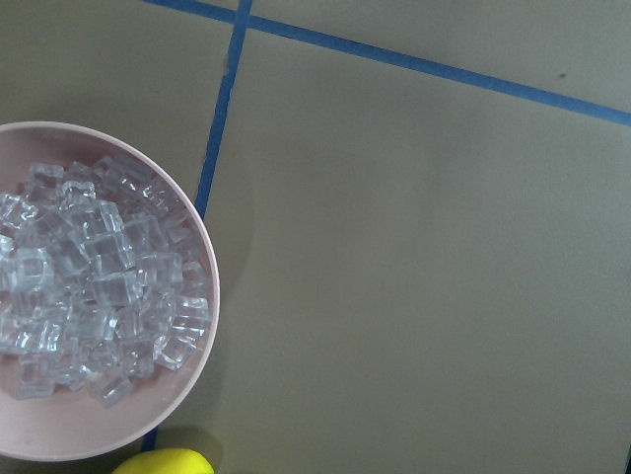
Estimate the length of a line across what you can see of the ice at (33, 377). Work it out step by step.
Actual size: about 2.1 cm
Edges: (18, 377), (48, 377)
Apparent size = 48 - 18 = 30 px
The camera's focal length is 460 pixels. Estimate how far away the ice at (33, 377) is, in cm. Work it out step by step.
Depth = focal length * actual size / apparent size = 460 * 2.1 / 30 = 32.2 cm
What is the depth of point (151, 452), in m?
0.359
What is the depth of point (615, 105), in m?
0.374
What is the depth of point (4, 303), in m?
0.303
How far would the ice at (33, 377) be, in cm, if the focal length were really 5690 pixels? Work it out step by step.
Depth = focal length * actual size / apparent size = 5690 * 2.1 / 30 = 398.3 cm
